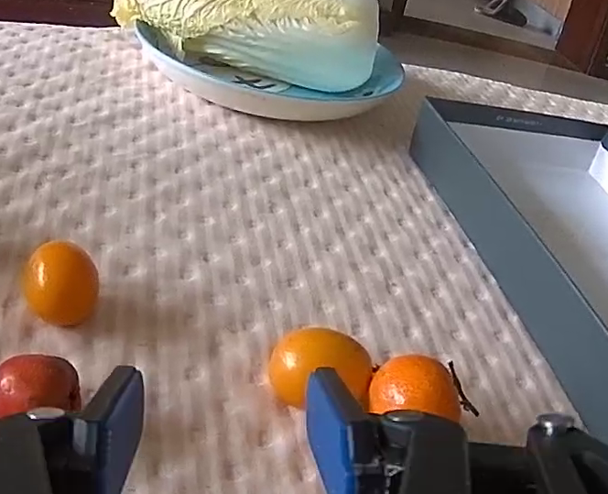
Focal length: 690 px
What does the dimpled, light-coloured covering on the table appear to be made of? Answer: Quilted fabric
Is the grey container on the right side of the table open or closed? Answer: The grey container is open at the top.
How much farther from the camera is the plate at (275, 99) than the red fruit at (34, 382)? Answer: 23.3 cm
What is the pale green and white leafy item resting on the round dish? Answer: A napa cabbage
